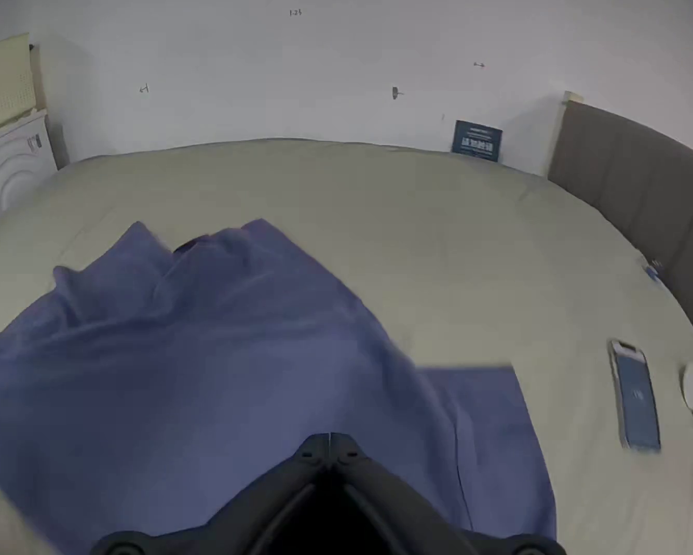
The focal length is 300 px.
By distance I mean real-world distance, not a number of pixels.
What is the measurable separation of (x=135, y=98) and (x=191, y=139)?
0.34 m

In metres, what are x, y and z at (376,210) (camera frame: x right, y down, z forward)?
(0.049, -0.112, 0.482)

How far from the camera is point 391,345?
25.5cm

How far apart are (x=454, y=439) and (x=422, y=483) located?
0.138 ft

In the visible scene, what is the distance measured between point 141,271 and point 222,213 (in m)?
0.18

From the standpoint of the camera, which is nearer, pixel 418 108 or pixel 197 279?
pixel 197 279

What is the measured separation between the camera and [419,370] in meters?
0.24

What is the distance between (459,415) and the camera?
210 millimetres

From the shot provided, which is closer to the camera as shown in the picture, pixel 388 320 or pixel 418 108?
pixel 388 320

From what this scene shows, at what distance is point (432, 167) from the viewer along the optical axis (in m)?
0.74

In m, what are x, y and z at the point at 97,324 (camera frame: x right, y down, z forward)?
(-0.260, 0.042, 0.234)

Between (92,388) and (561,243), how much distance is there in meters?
0.68

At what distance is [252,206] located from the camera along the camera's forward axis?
1.563 ft

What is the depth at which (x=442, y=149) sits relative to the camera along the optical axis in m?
0.96

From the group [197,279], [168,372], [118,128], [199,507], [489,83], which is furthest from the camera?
[118,128]

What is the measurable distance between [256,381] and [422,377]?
13.9 cm

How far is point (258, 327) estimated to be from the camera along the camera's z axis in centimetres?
25.8

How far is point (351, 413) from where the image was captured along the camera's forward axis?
0.21 metres

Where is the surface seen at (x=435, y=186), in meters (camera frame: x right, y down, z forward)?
(0.191, -0.198, 0.605)

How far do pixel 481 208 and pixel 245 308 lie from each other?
467 millimetres

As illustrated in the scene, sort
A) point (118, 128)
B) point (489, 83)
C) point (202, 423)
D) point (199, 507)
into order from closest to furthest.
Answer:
point (199, 507) < point (202, 423) < point (489, 83) < point (118, 128)

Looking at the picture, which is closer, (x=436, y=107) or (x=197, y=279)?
(x=197, y=279)

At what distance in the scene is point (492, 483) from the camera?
168mm
